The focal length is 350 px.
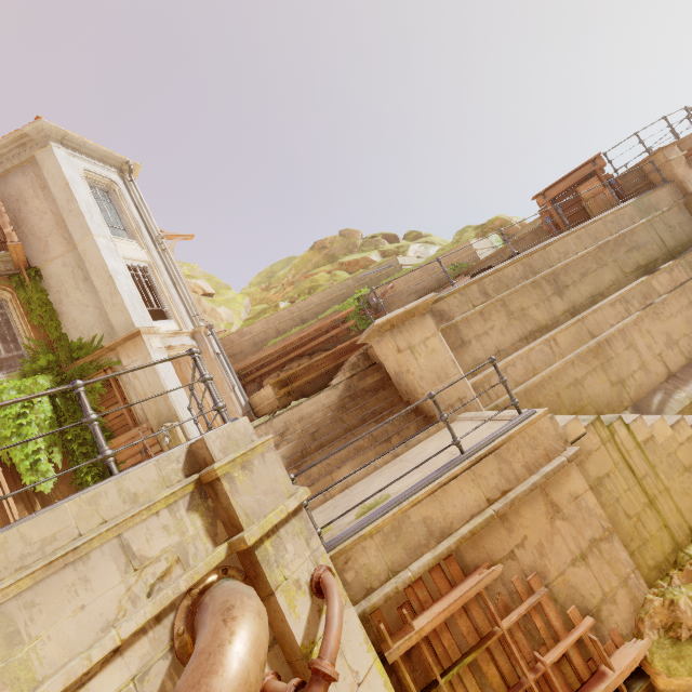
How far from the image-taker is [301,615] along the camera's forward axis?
10.6 feet

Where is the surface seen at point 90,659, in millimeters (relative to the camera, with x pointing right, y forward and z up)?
(-1721, 2328, -2106)

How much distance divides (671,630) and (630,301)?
7.69m

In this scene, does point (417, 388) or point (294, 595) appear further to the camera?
point (417, 388)

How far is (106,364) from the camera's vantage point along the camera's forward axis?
38.2 feet

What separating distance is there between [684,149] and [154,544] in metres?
17.4

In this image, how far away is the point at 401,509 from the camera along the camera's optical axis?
14.4 ft

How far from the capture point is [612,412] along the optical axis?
8.50 meters

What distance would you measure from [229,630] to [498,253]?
14915mm

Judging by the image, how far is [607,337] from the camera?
8.81 m

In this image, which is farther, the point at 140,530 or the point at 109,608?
the point at 140,530

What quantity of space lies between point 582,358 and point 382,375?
16.4ft

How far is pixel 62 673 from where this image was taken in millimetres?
2225

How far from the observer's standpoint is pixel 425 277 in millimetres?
16344

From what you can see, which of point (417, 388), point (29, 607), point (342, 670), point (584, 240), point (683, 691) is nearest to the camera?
point (29, 607)

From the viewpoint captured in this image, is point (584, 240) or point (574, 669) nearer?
point (574, 669)

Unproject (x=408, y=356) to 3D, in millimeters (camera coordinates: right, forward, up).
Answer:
(1312, 7301, -217)

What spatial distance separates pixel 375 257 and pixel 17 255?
2018 cm

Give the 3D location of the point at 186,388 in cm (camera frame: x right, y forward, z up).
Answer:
(-673, 1461, -180)

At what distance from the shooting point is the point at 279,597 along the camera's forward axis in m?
3.19

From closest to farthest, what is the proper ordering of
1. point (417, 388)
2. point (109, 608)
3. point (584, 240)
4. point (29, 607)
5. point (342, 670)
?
1. point (29, 607)
2. point (109, 608)
3. point (342, 670)
4. point (417, 388)
5. point (584, 240)

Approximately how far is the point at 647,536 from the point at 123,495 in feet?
22.4

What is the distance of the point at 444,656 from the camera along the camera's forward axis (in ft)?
13.6
